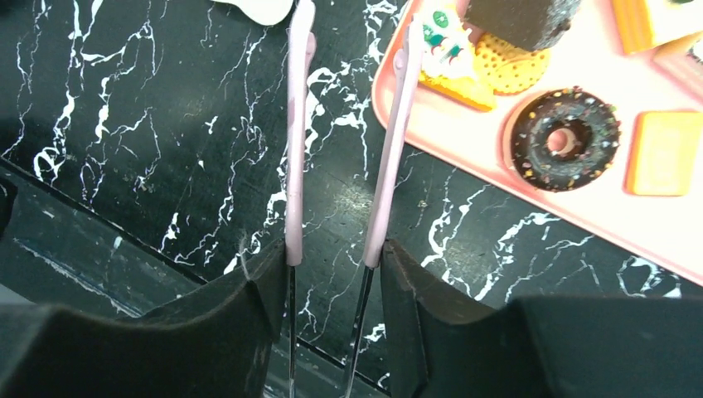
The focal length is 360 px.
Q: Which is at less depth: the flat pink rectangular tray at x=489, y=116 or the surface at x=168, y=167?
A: The flat pink rectangular tray at x=489, y=116 is nearer the lens.
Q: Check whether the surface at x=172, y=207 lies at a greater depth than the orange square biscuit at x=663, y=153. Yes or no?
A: Yes
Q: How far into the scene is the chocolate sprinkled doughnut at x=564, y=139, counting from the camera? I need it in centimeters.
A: Roughly 23.8 cm.
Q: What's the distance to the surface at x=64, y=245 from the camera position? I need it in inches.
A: Roughly 13.7 in.
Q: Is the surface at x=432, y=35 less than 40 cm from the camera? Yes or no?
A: Yes
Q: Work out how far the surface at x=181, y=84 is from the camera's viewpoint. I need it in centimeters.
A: About 29.2 cm.
